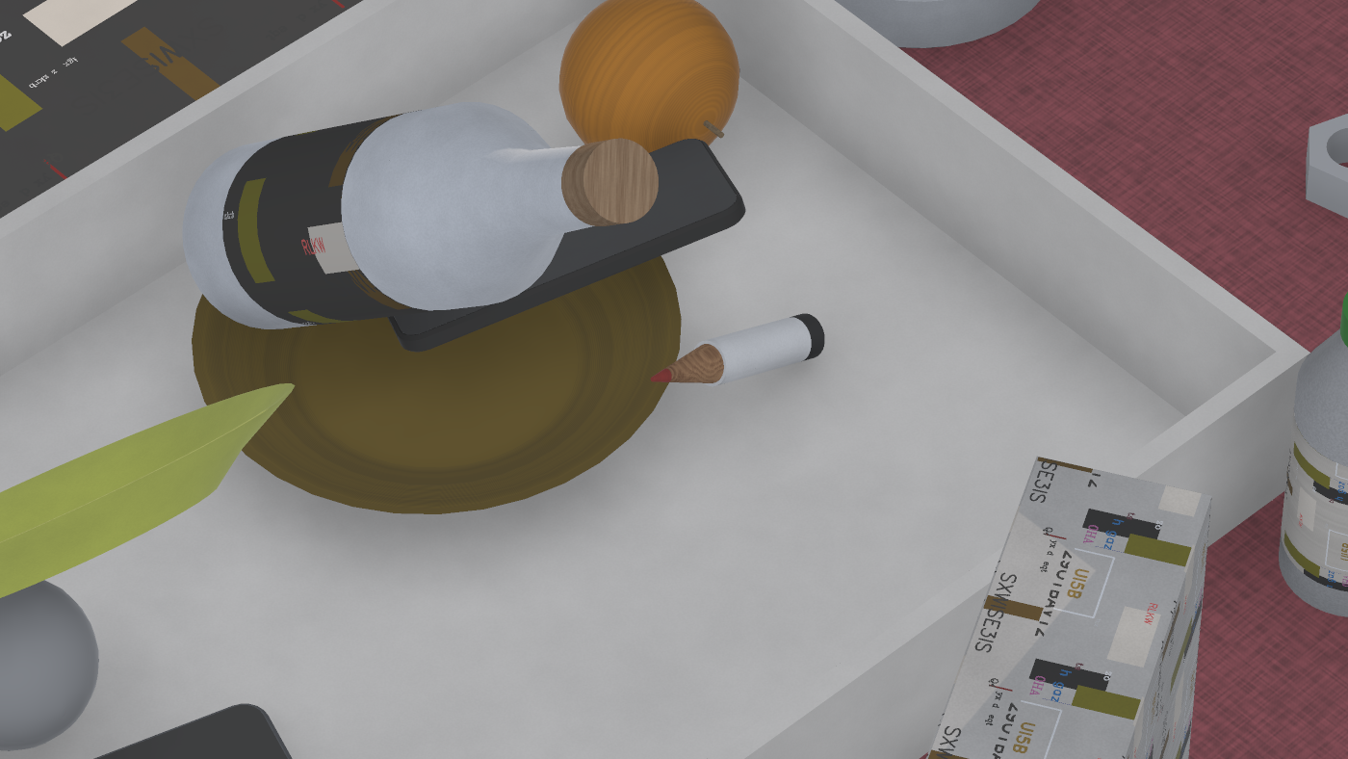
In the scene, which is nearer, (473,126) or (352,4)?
(473,126)

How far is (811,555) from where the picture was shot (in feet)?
6.404

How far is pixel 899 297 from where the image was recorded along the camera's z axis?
2044mm

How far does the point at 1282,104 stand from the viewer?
2.120 metres

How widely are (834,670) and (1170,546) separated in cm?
18.1

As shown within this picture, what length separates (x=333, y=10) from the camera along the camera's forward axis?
3.067 metres

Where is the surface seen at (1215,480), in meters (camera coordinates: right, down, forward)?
(0.208, 0.039, 1.926)

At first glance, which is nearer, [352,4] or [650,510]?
[650,510]

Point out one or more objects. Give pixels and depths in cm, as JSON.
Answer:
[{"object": "bottle", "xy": [399, 215], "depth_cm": 184.1}]

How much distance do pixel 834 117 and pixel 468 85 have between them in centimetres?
16.1

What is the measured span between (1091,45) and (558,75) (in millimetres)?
228

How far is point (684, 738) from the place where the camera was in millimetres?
1892

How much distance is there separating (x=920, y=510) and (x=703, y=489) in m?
0.086

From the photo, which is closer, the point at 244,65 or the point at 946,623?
the point at 946,623

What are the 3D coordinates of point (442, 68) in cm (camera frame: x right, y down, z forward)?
(-9.8, -13.1, 211.3)

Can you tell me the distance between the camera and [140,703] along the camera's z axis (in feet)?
6.261

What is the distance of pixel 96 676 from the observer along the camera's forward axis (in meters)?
1.880

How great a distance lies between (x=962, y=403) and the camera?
2004 millimetres
